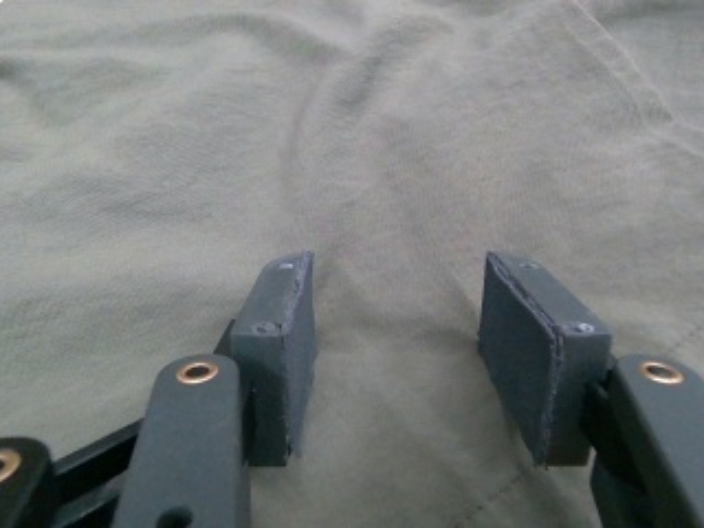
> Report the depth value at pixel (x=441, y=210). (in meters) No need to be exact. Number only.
0.13
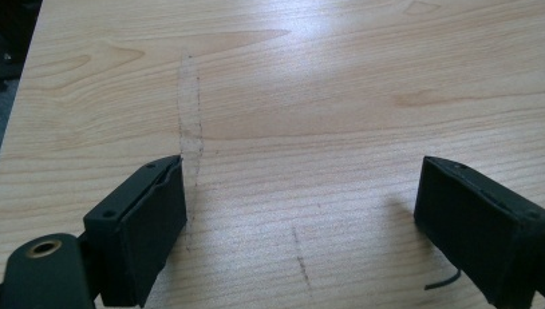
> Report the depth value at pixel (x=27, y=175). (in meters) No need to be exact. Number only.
0.11
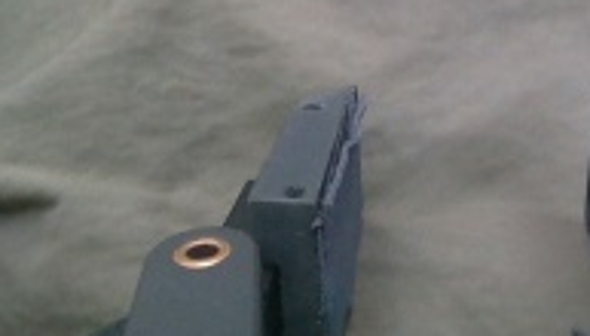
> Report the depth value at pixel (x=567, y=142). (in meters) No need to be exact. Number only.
0.11
